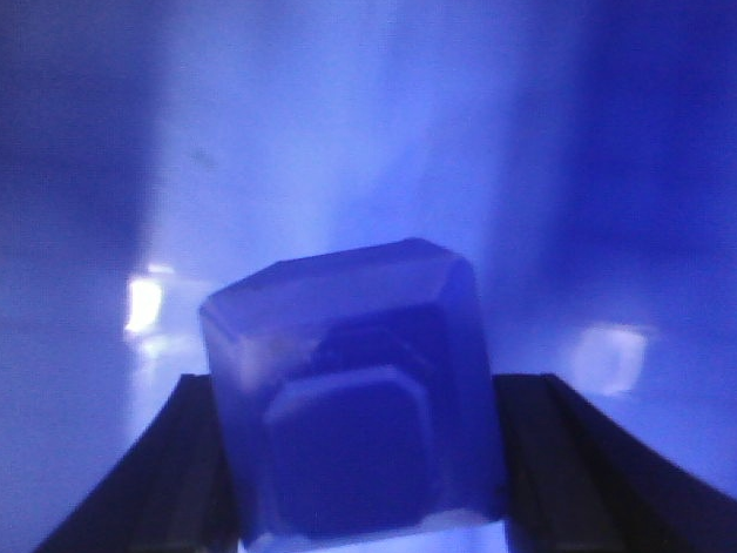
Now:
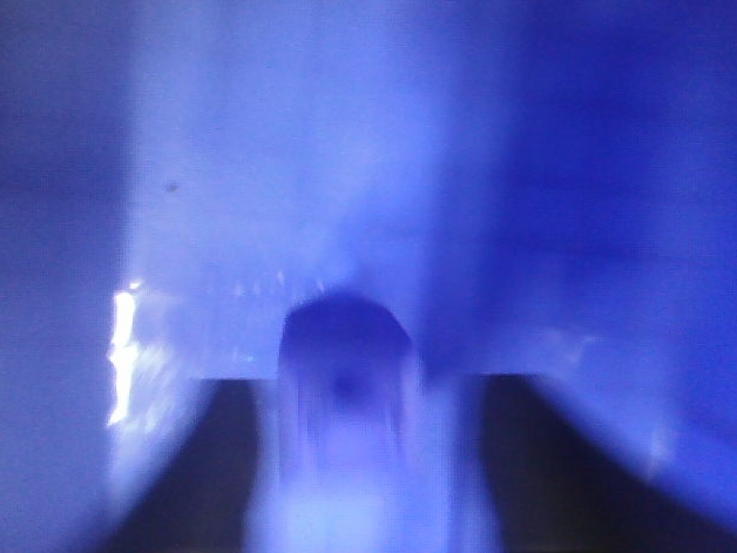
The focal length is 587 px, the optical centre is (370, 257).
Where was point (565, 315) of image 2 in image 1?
[636, 314]
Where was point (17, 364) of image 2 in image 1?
[20, 352]
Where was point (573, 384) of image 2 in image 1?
[638, 390]
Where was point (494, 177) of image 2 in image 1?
[568, 154]
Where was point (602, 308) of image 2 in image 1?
[679, 307]
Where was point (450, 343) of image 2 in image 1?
[503, 341]
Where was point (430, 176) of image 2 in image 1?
[492, 151]
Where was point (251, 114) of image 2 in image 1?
[287, 71]
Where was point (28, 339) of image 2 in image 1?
[32, 325]
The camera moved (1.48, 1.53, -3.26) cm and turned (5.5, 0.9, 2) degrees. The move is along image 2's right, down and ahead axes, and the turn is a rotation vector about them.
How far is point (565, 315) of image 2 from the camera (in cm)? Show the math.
In image 1: (636, 314)
Lens distortion: small
Corrected for the turn = (636, 314) rotated by (-5.5, -0.9, -2) degrees = (631, 362)
Shift in x = 631 - 565 = 66 px
Pixels from centre = 631 - 370 = 261 px
Depth = (focal length · move right - pixels from centre · move ahead) / shift = (587 · 1.48 - 261 · (-3.26)) / 66 = (868.76 - (-850.86)) / 66 = 1719.62 / 66 = 26.1 cm
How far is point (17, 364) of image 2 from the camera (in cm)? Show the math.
In image 1: (20, 352)
Lens distortion: small
Corrected for the turn = (20, 352) rotated by (-5.5, -0.9, -2) degrees = (4, 425)
Shift in y = 425 - 364 = 61 px
Pixels from centre = 425 - 257 = 168 px
Depth = (focal length · move down - pixels from centre · move ahead) / shift = (587 · 1.53 - 168 · (-3.26)) / 61 = (898.11 - (-547.68)) / 61 = 1445.79 / 61 = 23.7 cm
